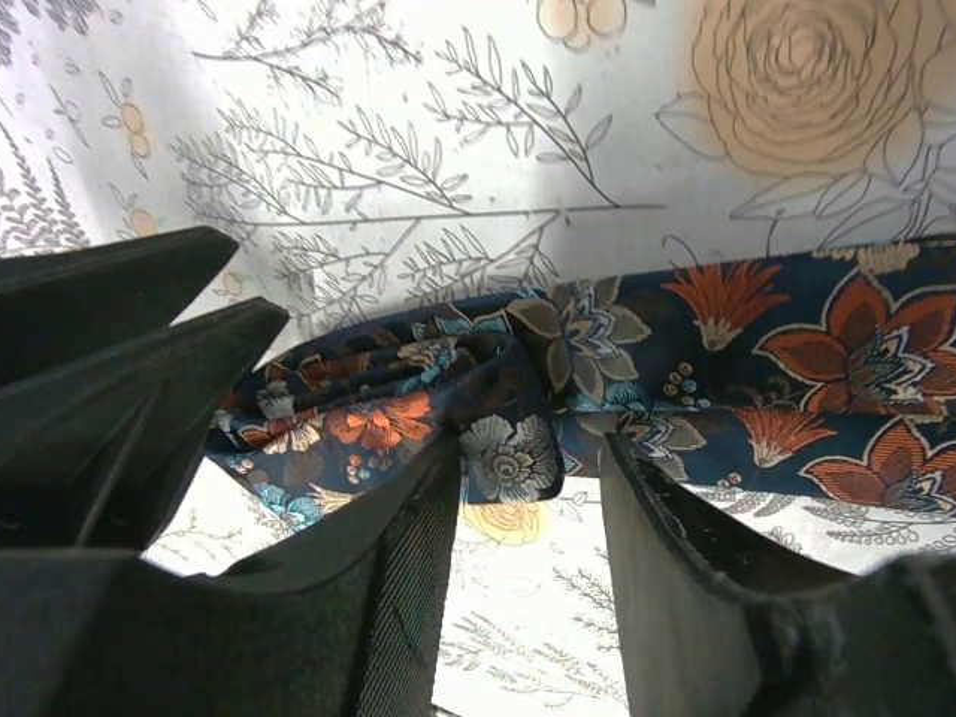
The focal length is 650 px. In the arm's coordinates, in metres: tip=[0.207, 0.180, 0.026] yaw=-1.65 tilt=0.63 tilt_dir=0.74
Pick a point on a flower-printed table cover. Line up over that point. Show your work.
Flower-printed table cover: at (438, 153)
Going straight down, the gripper lands at: (531, 445)
Error right in the picture ≈ -0.036 m
Error up in the picture ≈ 0.059 m
Picture right, in the arm's axes = (cos(yaw), sin(yaw)) = (cos(-1.65), sin(-1.65)) = (-0.079, -0.997)
Picture up, in the arm's axes = (-sin(yaw), cos(yaw)) = (0.997, -0.079)
Move = error right · picture right + error up · picture up = -0.036 · (-0.079, -0.997) + 0.059 · (0.997, -0.079) = (0.062, 0.031) m
New position = tip + move = (0.207, 0.180) + (0.062, 0.031) = (0.269, 0.211) m
Distance to move = √(0.062² + 0.031²) = 0.069 m
Already lined up (within 0.02 m)? 0.069 ≥ 0.02, so no
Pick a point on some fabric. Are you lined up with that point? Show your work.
Fabric: at (917, 377)
Going straight down, the gripper lands at: (531, 445)
Error right in the picture ≈ 0.072 m
Error up in the picture ≈ 0.030 m
Picture right, in the arm's axes = (cos(yaw), sin(yaw)) = (cos(-1.65), sin(-1.65)) = (-0.079, -0.997)
Picture up, in the arm's axes = (-sin(yaw), cos(yaw)) = (0.997, -0.079)
Move = error right · picture right + error up · picture up = 0.072 · (-0.079, -0.997) + 0.030 · (0.997, -0.079) = (0.024, -0.074) m
New position = tip + move = (0.207, 0.180) + (0.024, -0.074) = (0.231, 0.106) m
Distance to move = √(0.024² + (-0.074)²) = 0.078 m
Lined up (within 0.02 m)? 0.078 ≥ 0.02, so no
